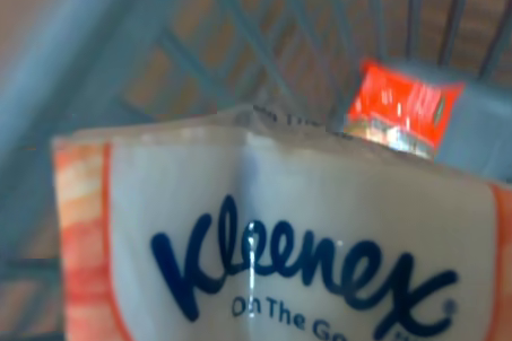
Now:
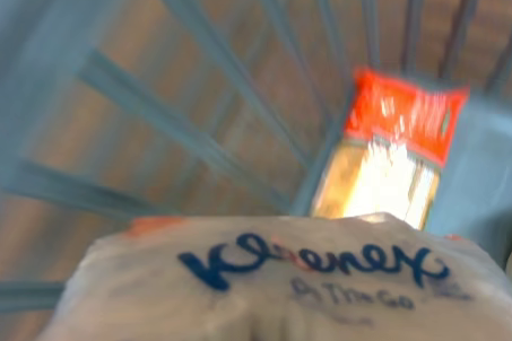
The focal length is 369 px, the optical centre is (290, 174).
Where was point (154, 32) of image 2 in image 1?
[205, 14]
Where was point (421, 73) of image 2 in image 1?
[422, 61]
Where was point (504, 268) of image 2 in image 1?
hidden
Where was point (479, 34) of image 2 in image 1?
[470, 25]
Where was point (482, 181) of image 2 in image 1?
[473, 156]
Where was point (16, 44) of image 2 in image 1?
[121, 18]
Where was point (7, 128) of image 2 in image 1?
[110, 75]
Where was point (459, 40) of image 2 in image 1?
[454, 30]
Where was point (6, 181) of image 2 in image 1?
[105, 112]
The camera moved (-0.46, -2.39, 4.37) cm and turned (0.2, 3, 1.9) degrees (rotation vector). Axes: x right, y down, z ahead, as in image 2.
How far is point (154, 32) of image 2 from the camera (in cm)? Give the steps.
Same point in image 1: (205, 14)
Lens distortion: small
Corrected for the turn = (205, 14) rotated by (-0.2, -3, -1.9) degrees = (179, 17)
Disparity in x = 179 − 154 = 25 px
Pixels from centre = 179 − 290 = -111 px
Depth = (focal length × move right − pixels from centre × move ahead) / disparity = (369 × (-0.46) − (-111) × 4.37) / 25 = (-169.74 − (-485.07)) / 25 = 315.33 / 25 = 12.6 cm
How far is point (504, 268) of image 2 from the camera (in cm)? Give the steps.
Same point in image 1: hidden, so can't triangulate
Estimated depth ≈ 25.1 cm
